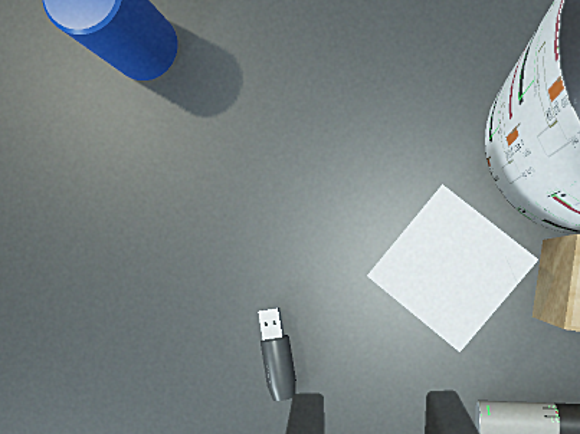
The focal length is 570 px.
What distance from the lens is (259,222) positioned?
242mm

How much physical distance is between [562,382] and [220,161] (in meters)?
0.166

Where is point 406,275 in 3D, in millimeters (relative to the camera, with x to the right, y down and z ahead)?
(39, 20, 190)

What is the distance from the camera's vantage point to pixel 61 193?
259 mm

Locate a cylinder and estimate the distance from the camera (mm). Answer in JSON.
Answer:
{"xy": [108, 15], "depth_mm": 204}

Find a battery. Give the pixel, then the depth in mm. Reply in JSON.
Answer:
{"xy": [547, 421], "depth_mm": 201}

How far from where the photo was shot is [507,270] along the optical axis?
7.24 inches

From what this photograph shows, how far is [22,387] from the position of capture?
25.5cm

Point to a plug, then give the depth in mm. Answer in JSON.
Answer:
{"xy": [277, 355], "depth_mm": 223}

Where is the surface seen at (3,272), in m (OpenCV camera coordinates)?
(-0.128, 0.025, 0.261)

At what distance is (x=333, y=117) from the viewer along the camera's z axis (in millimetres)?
240

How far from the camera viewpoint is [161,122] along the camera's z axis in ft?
0.831

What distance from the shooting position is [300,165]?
24.1 centimetres

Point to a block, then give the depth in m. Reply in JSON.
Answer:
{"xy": [452, 268], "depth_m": 0.187}

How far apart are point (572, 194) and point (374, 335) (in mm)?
101

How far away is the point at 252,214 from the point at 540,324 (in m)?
0.125

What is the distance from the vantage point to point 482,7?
0.232 meters
